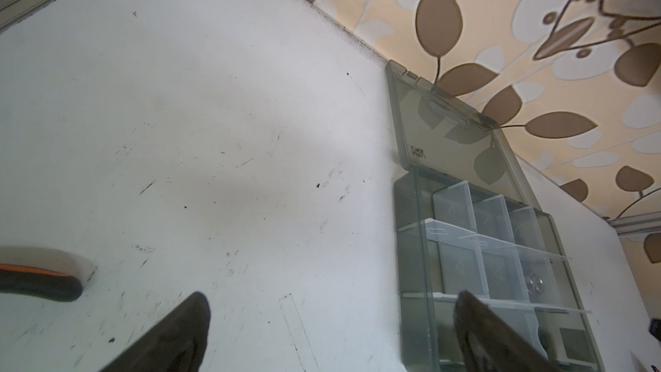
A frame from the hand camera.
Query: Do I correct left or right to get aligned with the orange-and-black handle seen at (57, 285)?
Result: Left
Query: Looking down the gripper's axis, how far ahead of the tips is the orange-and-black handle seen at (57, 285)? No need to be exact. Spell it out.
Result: Four centimetres
